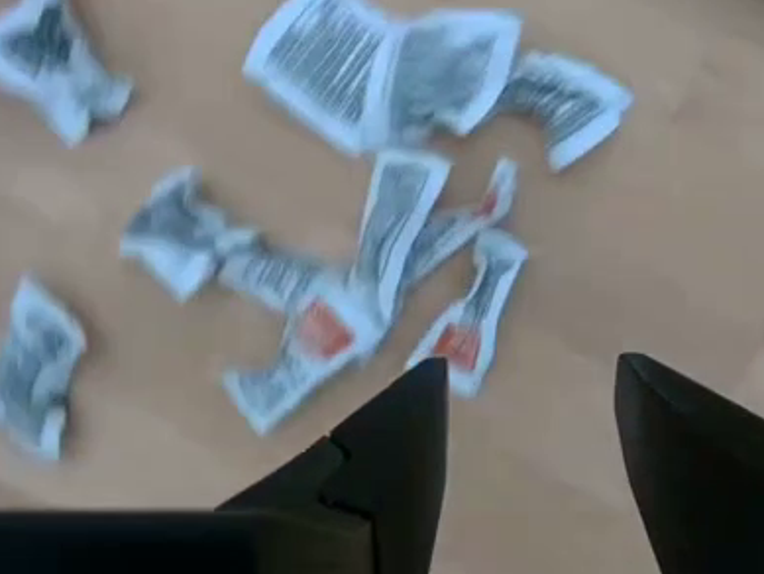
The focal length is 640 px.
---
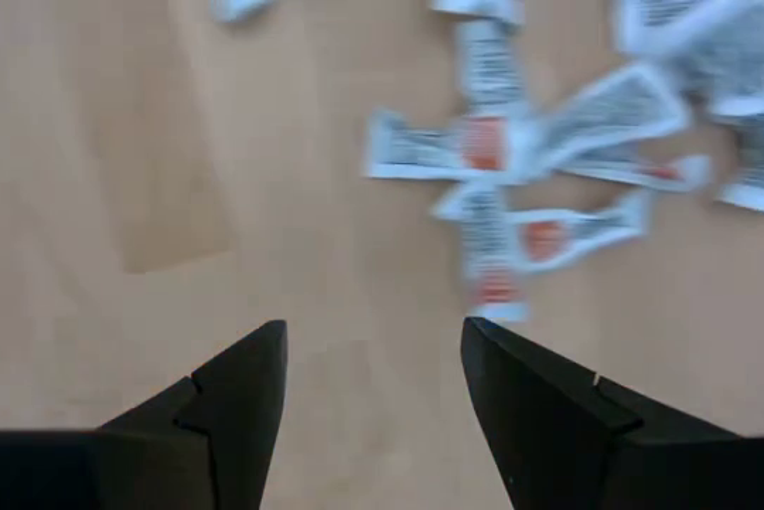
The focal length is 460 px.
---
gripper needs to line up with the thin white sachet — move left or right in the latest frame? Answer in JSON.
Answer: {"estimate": "right"}
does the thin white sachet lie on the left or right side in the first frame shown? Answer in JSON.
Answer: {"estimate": "left"}
